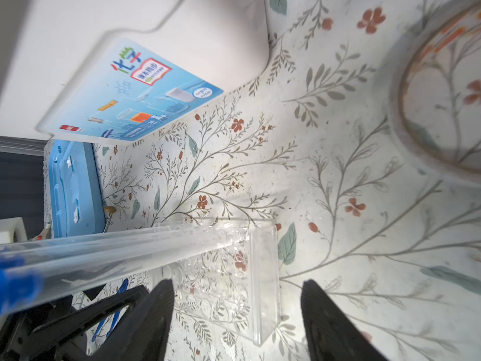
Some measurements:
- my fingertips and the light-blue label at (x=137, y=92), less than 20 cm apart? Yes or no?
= Yes
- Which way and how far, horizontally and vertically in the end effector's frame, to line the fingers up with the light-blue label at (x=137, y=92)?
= Left: 8.6 cm and up: 6.9 cm
